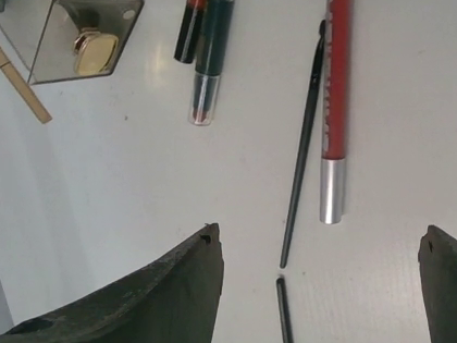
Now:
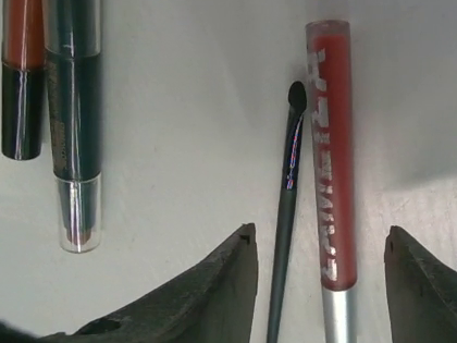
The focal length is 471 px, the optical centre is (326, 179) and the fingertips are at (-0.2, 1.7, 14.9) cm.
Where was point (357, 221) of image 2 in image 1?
[349, 114]
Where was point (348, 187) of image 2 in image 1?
[343, 87]
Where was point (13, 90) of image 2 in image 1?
[188, 20]
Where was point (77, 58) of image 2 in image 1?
[221, 1]
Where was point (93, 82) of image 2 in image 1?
[226, 16]
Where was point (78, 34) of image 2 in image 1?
out of view
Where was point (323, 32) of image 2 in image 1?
out of view
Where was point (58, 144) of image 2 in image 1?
[201, 50]
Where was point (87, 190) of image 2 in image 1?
[211, 83]
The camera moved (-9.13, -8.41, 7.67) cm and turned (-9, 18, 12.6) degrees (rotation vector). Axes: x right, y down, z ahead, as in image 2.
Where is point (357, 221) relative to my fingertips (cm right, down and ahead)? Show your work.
Same point in image 1: (349, 114)
Lens distortion: small
With the camera's turn undone = (349, 114) rotated by (9, -18, -12.6) degrees = (172, 45)
Disparity in x = 172 − 357 = -185 px
Pixels from centre = 172 − 326 = -154 px
Depth = (focal length × move right − pixels from centre × move ahead) ÷ disparity = (471 × (-9.13) − (-154) × 7.67) ÷ (-185) = (-4300.23 − (-1181.18)) ÷ (-185) = -3119.05 ÷ (-185) = 16.9 cm
Right of the camera = (x − centre x) × depth ÷ focal length = (357 − 326) × 16.9 ÷ 471 = 1.1 cm
Down from the camera = (y − centre y) × depth ÷ focal length = (221 − 179) × 16.9 ÷ 471 = 1.5 cm
Offset = (right, down, depth) − fingertips = (1.1, 1.5, 16.9) − (-0.2, 1.7, 14.9) = (1.3, -0.2, 2.0) cm
Between the fingers? maybe
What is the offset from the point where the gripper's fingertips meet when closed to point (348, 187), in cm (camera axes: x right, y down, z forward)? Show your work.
Same point in image 1: (343, 87)
Lens distortion: small
With the camera's turn undone = (343, 87) rotated by (9, -18, -12.6) degrees = (158, 16)
Disparity in x = 158 − 348 = -190 px
Pixels from centre = 158 − 326 = -168 px
Depth = (focal length × move right − pixels from centre × move ahead) ÷ disparity = (471 × (-9.13) − (-168) × 7.67) ÷ (-190) = (-4300.23 − (-1288.56)) ÷ (-190) = -3011.67 ÷ (-190) = 15.9 cm
Right of the camera = (x − centre x) × depth ÷ focal length = (348 − 326) × 15.9 ÷ 471 = 0.7 cm
Down from the camera = (y − centre y) × depth ÷ focal length = (187 − 179) × 15.9 ÷ 471 = 0.3 cm
Offset = (right, down, depth) − fingertips = (0.7, 0.3, 15.9) − (-0.2, 1.7, 14.9) = (0.9, -1.4, 1.0) cm
Between the fingers? no
